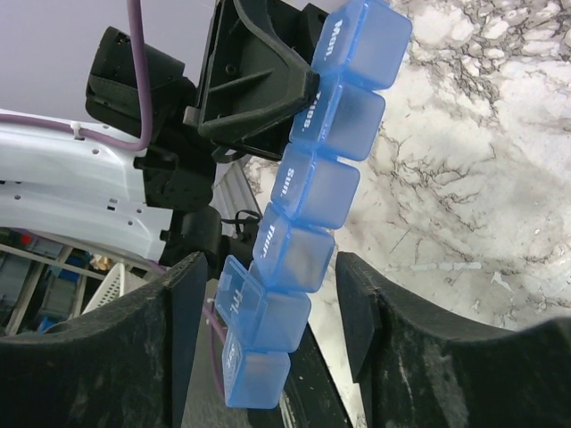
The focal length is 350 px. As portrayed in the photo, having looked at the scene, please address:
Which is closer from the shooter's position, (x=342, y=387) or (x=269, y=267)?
(x=269, y=267)

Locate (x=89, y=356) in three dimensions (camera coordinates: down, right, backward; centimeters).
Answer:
(2.4, -3.3, -5.9)

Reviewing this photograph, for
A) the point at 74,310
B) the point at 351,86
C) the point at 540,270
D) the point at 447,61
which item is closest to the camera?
the point at 351,86

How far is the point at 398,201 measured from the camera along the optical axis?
0.367 m

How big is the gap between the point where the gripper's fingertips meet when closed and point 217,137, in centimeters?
8.6

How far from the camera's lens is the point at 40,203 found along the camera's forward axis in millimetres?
354

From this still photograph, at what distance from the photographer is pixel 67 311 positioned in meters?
2.218

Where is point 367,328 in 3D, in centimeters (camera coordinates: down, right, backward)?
(3.1, 2.2, -9.8)

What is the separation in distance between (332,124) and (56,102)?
611 millimetres

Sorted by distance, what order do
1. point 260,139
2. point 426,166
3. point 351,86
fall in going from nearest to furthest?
point 351,86, point 260,139, point 426,166

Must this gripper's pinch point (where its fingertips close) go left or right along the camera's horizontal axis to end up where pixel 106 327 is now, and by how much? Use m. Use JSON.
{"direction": "left", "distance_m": 0.031}

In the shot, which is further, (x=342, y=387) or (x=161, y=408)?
(x=342, y=387)

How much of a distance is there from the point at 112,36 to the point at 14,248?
239.4 centimetres

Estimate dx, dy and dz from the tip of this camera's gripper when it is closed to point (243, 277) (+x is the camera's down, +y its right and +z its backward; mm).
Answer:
(9, -12, -4)

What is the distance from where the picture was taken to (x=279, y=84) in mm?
159

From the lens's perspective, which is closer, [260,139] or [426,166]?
[260,139]

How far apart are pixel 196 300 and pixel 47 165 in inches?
10.31

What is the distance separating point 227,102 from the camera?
0.197 metres

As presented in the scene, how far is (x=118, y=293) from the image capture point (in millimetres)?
814

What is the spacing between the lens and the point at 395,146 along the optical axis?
1.317 feet

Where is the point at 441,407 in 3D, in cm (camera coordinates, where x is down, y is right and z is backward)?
(3.3, 2.7, -6.0)

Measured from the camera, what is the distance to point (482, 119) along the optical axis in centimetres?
32.9

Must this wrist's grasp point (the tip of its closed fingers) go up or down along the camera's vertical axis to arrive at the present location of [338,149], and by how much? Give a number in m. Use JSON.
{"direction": "up", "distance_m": 0.043}

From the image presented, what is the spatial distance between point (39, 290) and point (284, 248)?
2.611 meters

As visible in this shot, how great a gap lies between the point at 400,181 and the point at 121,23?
0.483m

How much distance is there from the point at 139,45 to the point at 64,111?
455 millimetres

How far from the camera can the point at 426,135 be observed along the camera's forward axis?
0.372m
